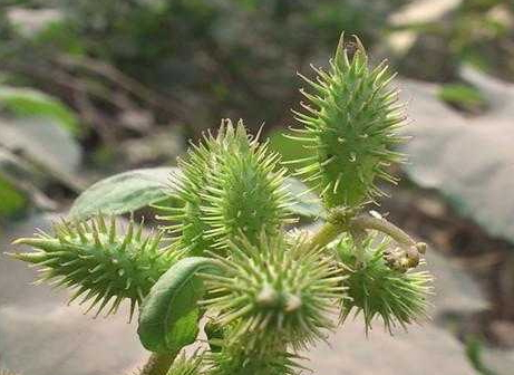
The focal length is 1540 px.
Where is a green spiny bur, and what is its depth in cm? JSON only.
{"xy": [349, 128], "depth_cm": 21.4}
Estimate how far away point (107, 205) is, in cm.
24.6
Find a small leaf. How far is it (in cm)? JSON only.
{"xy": [125, 192], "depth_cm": 25.1}
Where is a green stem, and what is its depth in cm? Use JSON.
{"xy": [382, 228], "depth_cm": 20.8}
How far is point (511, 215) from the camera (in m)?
0.353
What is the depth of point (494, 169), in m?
0.374
